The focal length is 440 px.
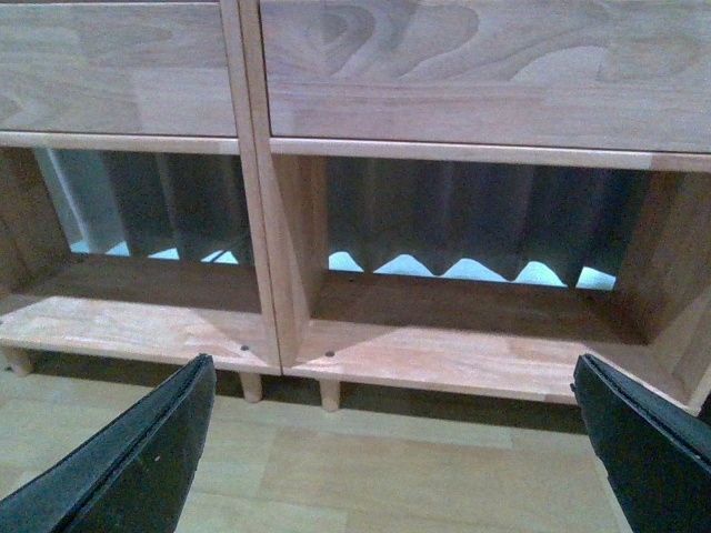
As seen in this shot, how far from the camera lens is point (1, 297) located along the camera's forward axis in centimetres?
87.0

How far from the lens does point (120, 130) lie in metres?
0.526

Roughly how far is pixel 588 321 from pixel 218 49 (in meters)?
0.743

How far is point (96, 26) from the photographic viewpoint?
46.8 cm

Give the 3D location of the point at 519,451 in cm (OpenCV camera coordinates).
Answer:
(26.3, 29.0, 70.9)

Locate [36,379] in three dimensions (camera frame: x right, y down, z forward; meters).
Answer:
(-0.614, 0.207, 0.842)

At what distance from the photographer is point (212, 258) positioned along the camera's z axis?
957mm

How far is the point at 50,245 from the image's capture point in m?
0.934

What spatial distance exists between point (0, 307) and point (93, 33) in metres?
0.638

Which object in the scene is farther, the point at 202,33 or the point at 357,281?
the point at 357,281

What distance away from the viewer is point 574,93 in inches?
16.84

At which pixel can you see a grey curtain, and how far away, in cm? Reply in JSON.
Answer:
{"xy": [477, 211], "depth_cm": 85.4}

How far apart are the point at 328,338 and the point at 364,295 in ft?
0.462

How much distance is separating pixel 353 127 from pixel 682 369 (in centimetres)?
59.7

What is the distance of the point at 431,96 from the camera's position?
1.465 feet

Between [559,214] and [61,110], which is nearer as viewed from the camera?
[61,110]

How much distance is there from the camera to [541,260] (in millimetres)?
881
